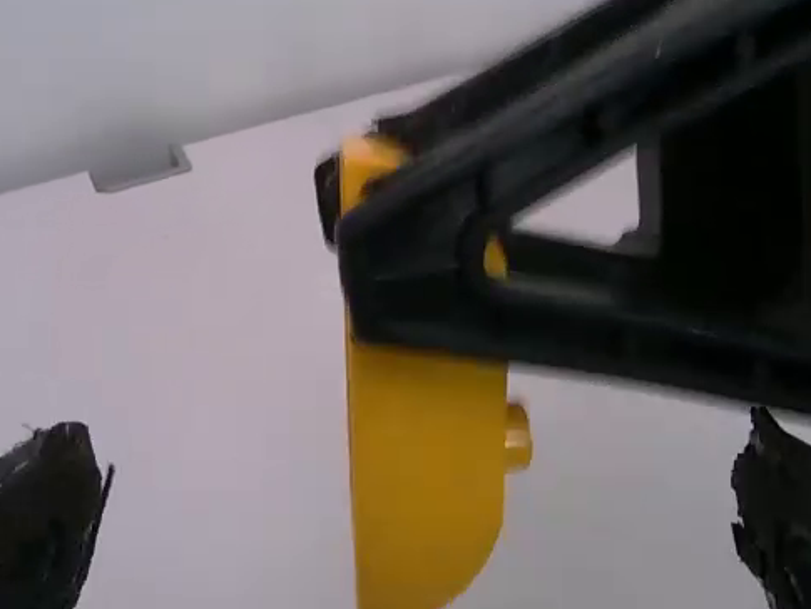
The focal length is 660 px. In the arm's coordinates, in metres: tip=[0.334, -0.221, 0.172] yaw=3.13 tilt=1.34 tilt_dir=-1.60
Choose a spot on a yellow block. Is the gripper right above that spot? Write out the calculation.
Yellow block: at (428, 489)
Where the gripper would land: (413, 462)
Error right in the picture ≈ 0.002 m
Error up in the picture ≈ -0.006 m
Picture right, in the arm's axes = (cos(yaw), sin(yaw)) = (cos(3.13), sin(3.13)) = (-1.000, 0.012)
Picture up, in the arm's axes = (-sin(yaw), cos(yaw)) = (-0.012, -1.000)
Move = error right · picture right + error up · picture up = 0.002 · (-1.000, 0.012) + (-0.006) · (-0.012, -1.000) = (-0.002, 0.006) m
New position = tip + move = (0.334, -0.221) + (-0.002, 0.006) = (0.332, -0.215) m
Length of the move = √((-0.002)² + 0.006²) = 0.006 m
Lined up (within 0.02 m)? 0.006 < 0.02, so yes
